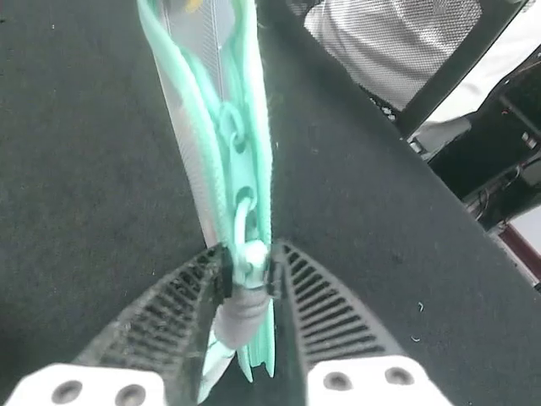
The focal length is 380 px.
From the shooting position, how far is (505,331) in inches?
14.86

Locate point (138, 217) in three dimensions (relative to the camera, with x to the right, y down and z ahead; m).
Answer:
(-0.099, 0.016, 0.298)

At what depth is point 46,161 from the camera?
294mm

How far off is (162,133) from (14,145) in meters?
0.113

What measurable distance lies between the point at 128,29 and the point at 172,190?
0.198 metres

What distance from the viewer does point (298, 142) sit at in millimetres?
406

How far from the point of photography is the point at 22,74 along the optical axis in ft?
1.069

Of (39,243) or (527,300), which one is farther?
(527,300)

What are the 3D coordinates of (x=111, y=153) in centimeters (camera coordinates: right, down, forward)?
(-12.7, -3.6, 31.6)

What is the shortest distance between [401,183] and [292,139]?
5.39 inches

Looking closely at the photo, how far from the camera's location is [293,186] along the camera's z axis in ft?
1.213

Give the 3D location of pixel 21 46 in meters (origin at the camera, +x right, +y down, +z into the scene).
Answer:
(-0.216, -0.133, 0.341)

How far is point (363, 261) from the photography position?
355 mm

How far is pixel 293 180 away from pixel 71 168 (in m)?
0.193

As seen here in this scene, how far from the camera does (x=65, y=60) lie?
13.77 inches

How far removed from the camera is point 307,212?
35.9 centimetres

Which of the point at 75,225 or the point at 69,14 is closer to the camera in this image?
the point at 75,225

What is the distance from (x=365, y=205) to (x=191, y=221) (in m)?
0.183

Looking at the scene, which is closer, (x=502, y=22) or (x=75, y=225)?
(x=75, y=225)

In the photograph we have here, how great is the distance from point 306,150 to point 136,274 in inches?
8.40

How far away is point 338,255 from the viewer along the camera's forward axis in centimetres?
34.8
